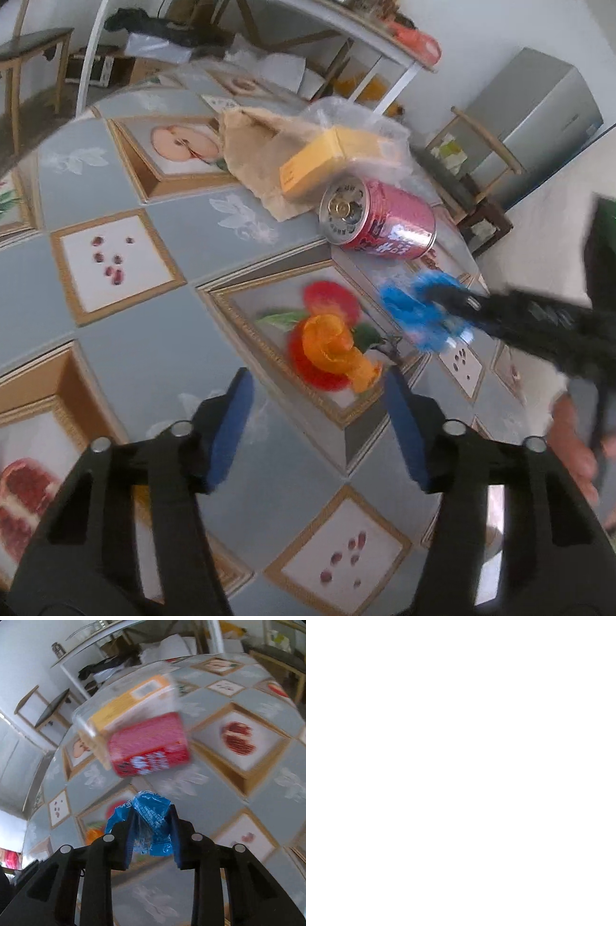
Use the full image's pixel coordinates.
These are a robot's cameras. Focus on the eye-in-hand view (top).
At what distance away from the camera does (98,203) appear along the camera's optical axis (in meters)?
0.150

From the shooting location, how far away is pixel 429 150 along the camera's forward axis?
1263mm

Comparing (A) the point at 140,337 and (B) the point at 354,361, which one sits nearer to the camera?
(A) the point at 140,337

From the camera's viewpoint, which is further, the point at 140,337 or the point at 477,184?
the point at 477,184

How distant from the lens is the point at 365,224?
8.19 inches

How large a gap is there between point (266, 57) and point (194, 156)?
1317 mm

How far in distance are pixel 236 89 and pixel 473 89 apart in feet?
7.669

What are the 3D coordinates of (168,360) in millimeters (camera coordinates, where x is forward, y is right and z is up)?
(132, -69, -26)

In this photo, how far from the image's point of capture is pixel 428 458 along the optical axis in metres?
0.066

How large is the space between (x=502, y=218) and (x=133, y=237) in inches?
67.88

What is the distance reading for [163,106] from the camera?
0.802ft

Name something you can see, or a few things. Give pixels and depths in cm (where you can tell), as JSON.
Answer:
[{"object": "white mattress", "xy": [552, 229], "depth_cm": 131.9}, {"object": "white-framed table", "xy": [371, 34]}, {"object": "grey cabinet", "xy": [537, 113], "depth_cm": 111.4}, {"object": "yellow box", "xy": [333, 158], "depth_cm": 20.2}, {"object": "brown paper bag", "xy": [252, 141], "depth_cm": 23.7}, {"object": "orange peel", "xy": [336, 348], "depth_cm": 16.9}]

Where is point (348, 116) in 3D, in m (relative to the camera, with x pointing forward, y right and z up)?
(0.202, 0.032, 0.158)

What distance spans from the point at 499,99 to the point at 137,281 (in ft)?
8.115

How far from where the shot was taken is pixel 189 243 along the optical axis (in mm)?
176

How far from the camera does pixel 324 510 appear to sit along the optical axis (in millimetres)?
127

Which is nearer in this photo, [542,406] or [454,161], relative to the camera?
[542,406]

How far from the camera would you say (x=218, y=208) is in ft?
0.676
